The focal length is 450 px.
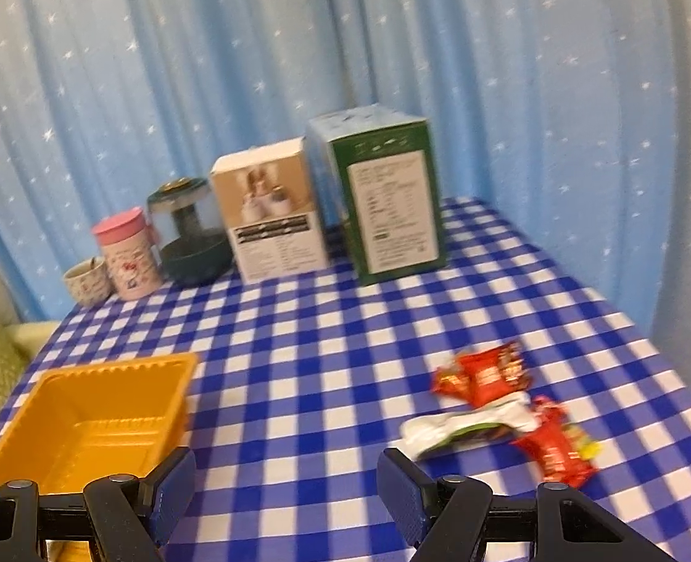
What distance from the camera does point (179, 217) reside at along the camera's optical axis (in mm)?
719

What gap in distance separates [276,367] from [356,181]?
0.810 feet

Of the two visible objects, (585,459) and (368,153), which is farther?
(368,153)

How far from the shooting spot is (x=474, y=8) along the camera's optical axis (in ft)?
2.399

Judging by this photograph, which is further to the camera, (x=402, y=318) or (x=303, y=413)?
(x=402, y=318)

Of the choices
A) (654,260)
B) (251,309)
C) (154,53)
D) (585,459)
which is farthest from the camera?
(654,260)

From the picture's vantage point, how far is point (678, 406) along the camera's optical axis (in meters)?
0.347

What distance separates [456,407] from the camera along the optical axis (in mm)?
412

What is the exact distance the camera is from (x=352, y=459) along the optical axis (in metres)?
0.382

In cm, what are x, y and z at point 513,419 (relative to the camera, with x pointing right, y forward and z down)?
(14.3, 35.8, 11.0)

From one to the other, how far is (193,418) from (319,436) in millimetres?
146

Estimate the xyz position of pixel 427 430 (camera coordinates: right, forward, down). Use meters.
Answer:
(0.071, 0.371, 0.123)

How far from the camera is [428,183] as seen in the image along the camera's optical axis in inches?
22.92

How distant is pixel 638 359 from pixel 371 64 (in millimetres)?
681

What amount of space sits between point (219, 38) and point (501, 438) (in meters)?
0.883

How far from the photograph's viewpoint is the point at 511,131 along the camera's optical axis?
83.8 cm

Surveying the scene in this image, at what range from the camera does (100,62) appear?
843 millimetres

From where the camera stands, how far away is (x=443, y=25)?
2.501 feet

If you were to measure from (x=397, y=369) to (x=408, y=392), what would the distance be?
3.7cm

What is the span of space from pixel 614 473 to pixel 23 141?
4.520 ft

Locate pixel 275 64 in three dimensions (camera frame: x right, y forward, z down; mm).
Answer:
(-113, 762, -393)

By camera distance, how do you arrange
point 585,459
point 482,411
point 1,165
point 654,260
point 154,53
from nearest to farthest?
point 585,459, point 482,411, point 154,53, point 654,260, point 1,165
